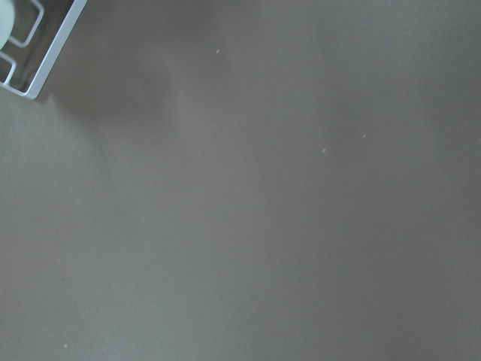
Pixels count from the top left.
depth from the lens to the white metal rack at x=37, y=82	13.3 inches
